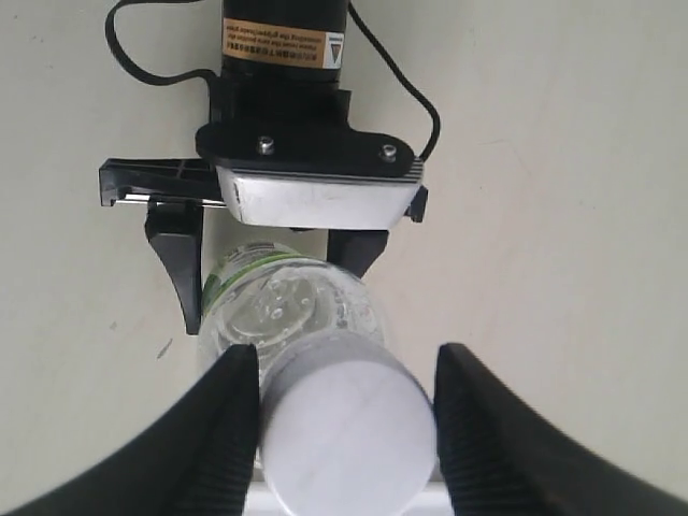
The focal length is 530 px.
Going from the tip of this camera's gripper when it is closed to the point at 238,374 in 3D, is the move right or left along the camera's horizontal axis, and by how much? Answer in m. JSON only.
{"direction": "left", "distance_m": 0.021}

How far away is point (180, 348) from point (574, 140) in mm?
330

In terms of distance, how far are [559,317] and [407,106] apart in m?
0.196

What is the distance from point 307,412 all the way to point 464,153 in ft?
1.048

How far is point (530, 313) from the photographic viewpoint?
0.398 m

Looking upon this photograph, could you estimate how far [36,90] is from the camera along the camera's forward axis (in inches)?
12.47

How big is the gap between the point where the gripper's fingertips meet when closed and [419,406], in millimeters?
20

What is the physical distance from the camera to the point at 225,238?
1.120ft

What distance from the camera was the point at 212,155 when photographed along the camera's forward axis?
0.186 m

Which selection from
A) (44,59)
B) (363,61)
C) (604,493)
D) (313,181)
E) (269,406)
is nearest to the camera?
(604,493)

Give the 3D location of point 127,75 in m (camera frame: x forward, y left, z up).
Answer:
(0.331, 0.133, 0.100)

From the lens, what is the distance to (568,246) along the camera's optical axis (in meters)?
0.411

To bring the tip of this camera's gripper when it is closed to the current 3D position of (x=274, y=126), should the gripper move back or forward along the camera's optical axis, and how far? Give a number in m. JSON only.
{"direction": "forward", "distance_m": 0.080}

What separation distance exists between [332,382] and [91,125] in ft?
0.928

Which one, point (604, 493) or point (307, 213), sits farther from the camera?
point (307, 213)

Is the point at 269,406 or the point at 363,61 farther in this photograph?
the point at 363,61

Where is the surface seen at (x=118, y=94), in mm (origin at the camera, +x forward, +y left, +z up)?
(329, 137, 88)

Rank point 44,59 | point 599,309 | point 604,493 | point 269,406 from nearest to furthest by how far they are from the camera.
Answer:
point 604,493 → point 269,406 → point 44,59 → point 599,309

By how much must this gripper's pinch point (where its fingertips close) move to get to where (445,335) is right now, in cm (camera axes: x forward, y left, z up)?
(25.8, -7.2, -3.7)

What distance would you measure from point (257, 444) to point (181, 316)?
0.842 feet

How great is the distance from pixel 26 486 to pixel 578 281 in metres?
0.392

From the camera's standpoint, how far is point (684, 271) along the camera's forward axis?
1.444 ft

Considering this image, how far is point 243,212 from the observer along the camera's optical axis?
0.644 feet

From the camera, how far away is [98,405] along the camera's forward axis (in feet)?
1.031

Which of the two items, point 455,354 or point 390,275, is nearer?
point 455,354

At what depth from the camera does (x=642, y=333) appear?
0.424m

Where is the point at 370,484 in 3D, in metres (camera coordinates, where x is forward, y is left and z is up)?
(0.103, -0.005, -0.048)
